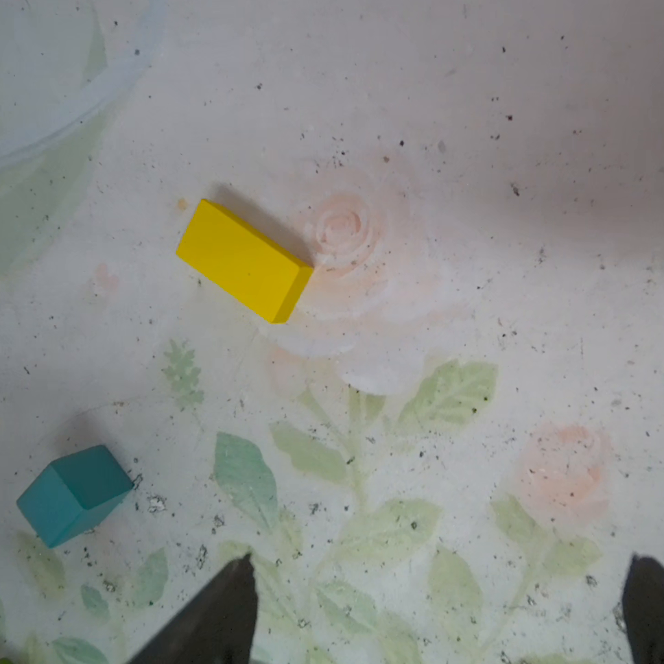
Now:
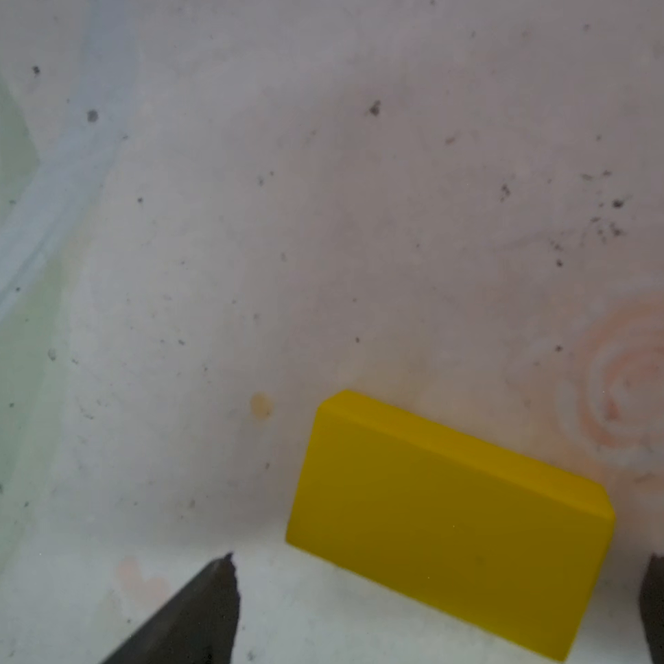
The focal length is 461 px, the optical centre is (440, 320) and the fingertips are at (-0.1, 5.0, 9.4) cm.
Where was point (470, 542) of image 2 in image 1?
[247, 266]
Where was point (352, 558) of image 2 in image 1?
[200, 265]
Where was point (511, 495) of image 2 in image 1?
[265, 249]
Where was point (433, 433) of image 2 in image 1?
[247, 225]
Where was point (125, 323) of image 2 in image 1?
[129, 151]
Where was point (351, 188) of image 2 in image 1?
[242, 117]
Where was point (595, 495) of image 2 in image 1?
[302, 263]
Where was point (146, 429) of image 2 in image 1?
[126, 203]
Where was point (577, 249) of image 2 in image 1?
[325, 167]
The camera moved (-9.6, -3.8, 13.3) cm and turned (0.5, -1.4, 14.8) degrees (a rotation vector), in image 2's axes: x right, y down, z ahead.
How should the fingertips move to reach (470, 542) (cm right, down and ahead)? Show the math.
Match in image 1: (247, 266)
Lens distortion: small, but non-square pixels can throw off triangulation
Depth ≈ 8.9 cm
Right of the camera ≈ 0.6 cm
Down from the camera ≈ 4.0 cm
From the fingertips = (right, down, depth) − fingertips = (0.6, 4.0, 8.9) − (-0.1, 5.0, 9.4) = (0.7, -1.0, -0.5) cm
Between the fingers? maybe
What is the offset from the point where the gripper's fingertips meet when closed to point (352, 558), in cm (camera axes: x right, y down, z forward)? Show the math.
Match in image 1: (200, 265)
Lens distortion: small, but non-square pixels can throw off triangulation
Depth ≈ 9.4 cm
Right of the camera ≈ -1.8 cm
Down from the camera ≈ 4.5 cm
From the fingertips = (right, down, depth) − fingertips = (-1.8, 4.5, 9.4) − (-0.1, 5.0, 9.4) = (-1.7, -0.5, 0.0) cm
Between the fingers? yes
